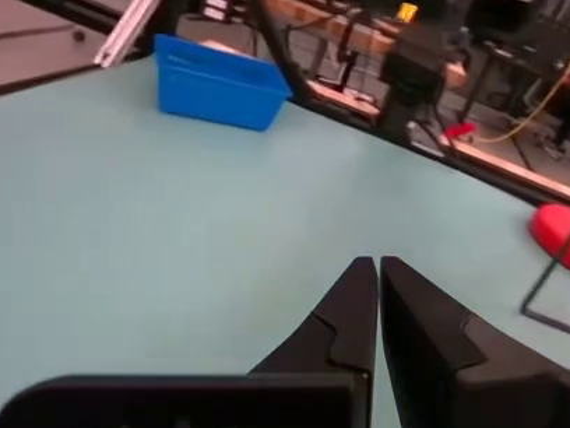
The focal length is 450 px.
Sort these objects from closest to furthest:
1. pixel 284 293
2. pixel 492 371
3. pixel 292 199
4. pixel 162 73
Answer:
pixel 492 371 < pixel 284 293 < pixel 292 199 < pixel 162 73

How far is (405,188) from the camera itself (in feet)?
1.79

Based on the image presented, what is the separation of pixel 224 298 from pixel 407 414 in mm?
240

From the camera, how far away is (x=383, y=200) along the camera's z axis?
19.66 inches

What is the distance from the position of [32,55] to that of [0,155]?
250.3cm

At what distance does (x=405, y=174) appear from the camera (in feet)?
1.90

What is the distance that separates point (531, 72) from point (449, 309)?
12.479 feet

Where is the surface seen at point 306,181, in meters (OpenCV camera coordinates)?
(0.024, -0.035, 0.488)

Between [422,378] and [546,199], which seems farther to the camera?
[546,199]

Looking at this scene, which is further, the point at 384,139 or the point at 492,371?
the point at 384,139

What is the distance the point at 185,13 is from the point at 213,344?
0.54m

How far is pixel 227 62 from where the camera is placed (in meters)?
0.60

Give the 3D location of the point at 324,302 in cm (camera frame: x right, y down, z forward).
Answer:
(0.7, 1.6, 8.2)

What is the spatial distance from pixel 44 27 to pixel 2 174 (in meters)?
2.99

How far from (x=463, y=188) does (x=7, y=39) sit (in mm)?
2715

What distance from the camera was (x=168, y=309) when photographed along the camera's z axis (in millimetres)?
295

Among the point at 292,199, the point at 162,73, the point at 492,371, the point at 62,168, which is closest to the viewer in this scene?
the point at 492,371

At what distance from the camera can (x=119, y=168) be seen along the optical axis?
40.8cm

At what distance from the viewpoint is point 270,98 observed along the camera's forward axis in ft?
1.73

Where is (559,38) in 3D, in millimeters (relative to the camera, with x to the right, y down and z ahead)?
(1984, -1272, 3063)

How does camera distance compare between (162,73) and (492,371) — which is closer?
(492,371)

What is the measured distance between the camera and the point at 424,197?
53.7cm

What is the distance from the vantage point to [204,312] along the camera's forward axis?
0.30 metres
